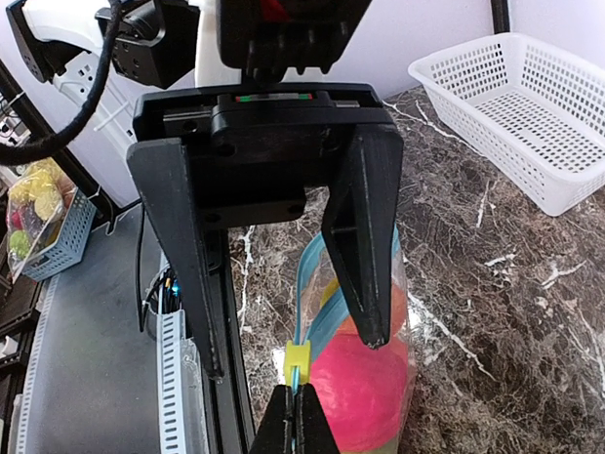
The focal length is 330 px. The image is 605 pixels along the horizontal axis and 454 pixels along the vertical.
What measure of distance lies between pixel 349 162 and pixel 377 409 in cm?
13.2

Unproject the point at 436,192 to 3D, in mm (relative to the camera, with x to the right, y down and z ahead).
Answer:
(182, -46, 429)

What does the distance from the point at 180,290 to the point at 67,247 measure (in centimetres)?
69.3

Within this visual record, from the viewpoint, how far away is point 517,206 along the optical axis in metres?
0.367

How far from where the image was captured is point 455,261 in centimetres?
35.5

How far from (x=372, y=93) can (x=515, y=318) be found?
285 mm

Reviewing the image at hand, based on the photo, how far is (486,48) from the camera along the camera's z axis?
1.546ft

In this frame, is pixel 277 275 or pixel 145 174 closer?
pixel 145 174

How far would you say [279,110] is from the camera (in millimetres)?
114

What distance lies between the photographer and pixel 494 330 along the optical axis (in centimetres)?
28.8

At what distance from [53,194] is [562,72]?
1002 millimetres

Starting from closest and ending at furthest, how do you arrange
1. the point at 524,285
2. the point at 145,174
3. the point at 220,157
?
the point at 145,174 → the point at 220,157 → the point at 524,285

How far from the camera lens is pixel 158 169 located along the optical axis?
0.097 m

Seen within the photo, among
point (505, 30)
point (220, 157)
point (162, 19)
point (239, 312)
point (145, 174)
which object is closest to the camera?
point (145, 174)

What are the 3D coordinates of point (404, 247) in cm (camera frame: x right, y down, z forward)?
(12.3, 2.5, 39.2)

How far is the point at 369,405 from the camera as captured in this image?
6.39 inches

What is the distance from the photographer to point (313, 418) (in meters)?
0.073

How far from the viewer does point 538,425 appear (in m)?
0.212

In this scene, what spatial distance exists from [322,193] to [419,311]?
241 mm

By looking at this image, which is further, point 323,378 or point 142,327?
point 142,327

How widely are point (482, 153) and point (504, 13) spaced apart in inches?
17.37

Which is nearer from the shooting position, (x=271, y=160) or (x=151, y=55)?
(x=271, y=160)

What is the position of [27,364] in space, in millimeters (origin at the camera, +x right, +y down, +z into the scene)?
(-557, 281, 479)
